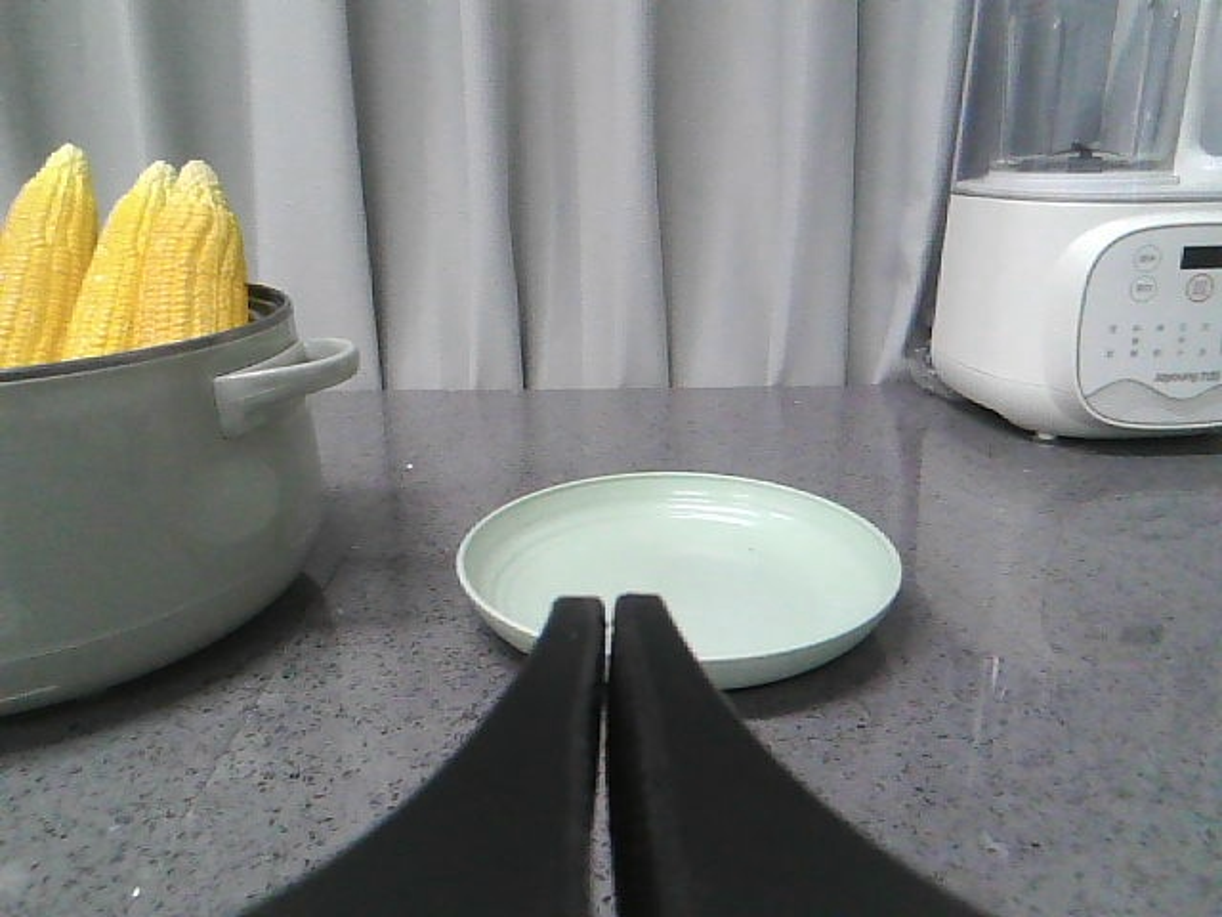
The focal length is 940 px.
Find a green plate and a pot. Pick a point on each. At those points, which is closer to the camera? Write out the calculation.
Green plate: pixel (774, 577), depth ≈ 44.8 cm
Pot: pixel (163, 478), depth ≈ 34.6 cm
Comparison: 34.6 < 44.8
Closer: pot
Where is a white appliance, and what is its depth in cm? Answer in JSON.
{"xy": [1079, 285], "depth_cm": 60.0}
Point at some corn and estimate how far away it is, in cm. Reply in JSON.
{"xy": [52, 214], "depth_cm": 47.5}
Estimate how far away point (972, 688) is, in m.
0.370
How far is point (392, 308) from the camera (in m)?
0.818
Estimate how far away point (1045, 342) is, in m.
0.625
